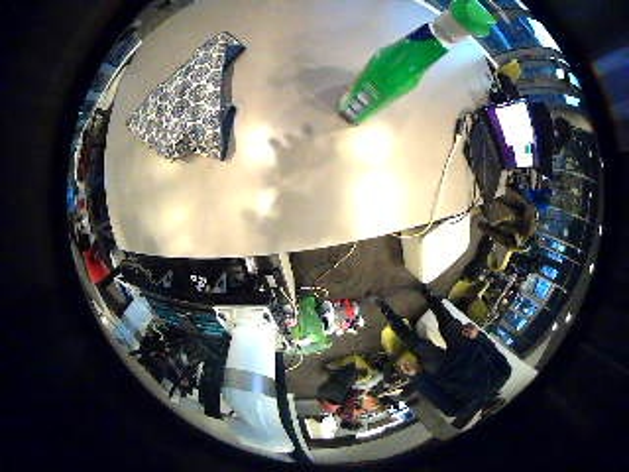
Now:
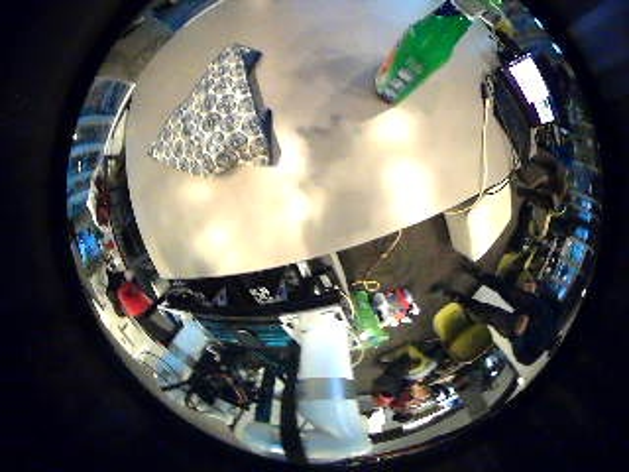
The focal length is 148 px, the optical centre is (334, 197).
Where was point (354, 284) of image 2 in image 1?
[303, 288]
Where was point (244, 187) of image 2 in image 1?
[197, 176]
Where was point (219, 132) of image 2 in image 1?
[183, 120]
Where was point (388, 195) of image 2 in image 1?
[329, 210]
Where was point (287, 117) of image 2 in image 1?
[251, 116]
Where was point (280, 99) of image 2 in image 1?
[249, 97]
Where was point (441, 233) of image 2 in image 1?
[395, 252]
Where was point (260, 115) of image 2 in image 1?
[224, 110]
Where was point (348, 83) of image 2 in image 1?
[315, 96]
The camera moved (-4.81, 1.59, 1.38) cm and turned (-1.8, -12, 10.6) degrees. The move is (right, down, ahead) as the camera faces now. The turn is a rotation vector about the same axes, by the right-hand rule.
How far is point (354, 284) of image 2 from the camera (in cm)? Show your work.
Match in image 1: (303, 288)
Lens distortion: too large to triangulate
Depth by eye: about 113.6 cm
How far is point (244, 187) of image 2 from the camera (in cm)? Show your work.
Match in image 1: (197, 176)
Lens distortion: too large to triangulate
Depth by eye: about 25.7 cm
